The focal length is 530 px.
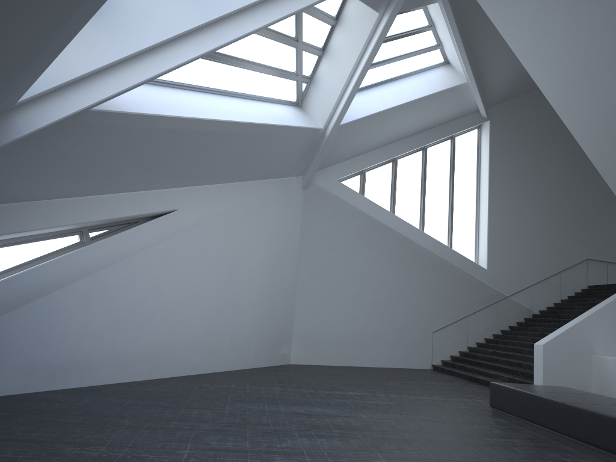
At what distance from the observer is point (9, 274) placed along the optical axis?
8783 mm

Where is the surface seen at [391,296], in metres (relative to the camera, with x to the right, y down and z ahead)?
(2.87, 2.23, 18.25)

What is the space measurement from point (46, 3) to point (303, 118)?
38.3ft

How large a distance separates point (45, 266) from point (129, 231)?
1993 mm

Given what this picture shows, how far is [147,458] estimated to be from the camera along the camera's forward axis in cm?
533

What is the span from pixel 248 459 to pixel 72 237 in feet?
20.9

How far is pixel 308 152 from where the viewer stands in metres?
16.2

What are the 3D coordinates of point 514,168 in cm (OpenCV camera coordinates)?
(816, -248, 2107)

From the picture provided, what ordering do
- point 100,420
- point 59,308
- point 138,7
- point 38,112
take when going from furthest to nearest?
point 59,308, point 138,7, point 38,112, point 100,420

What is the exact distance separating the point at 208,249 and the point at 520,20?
8686 mm

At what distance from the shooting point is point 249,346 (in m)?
14.4

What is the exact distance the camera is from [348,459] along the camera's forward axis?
584cm

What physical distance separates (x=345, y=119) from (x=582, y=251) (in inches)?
487

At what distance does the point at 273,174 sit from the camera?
15.5m

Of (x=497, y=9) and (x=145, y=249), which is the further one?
(x=497, y=9)

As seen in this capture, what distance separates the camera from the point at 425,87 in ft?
58.3

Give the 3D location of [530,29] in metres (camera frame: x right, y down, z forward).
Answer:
(4.84, -4.37, 11.59)

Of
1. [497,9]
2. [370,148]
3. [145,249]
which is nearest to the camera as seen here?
[145,249]

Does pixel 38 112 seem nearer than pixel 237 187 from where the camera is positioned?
Yes

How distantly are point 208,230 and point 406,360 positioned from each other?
9047 millimetres

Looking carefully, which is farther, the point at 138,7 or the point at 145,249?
the point at 145,249

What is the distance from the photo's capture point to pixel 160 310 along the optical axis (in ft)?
36.7

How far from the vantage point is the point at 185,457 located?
17.9ft
